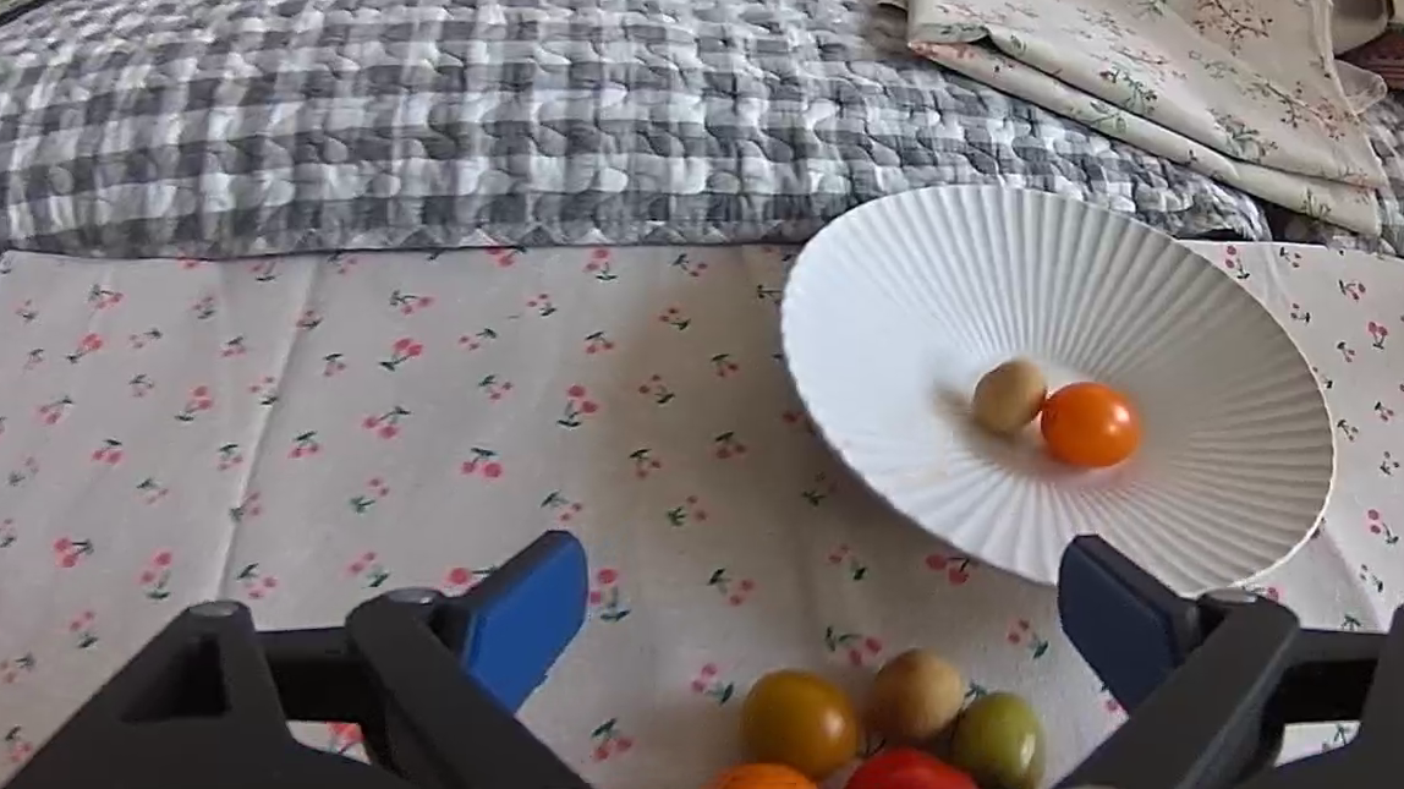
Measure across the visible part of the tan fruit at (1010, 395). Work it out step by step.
Real size ≈ 3.2 cm
Edge pixels: (980, 428), (1037, 366)
Size in pixels = sqrt((1037 - 980)^2 + (428 - 366)^2) = 84 px
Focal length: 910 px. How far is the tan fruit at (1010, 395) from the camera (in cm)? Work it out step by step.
Depth = focal length * real size / size in pixels = 910 * 3.2 / 84 = 34.7 cm
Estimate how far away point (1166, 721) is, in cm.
7.2
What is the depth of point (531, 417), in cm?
31.5
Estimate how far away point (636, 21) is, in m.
0.437
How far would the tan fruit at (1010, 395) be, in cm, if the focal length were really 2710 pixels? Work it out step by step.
Depth = focal length * real size / size in pixels = 2710 * 3.2 / 84 = 103.2 cm
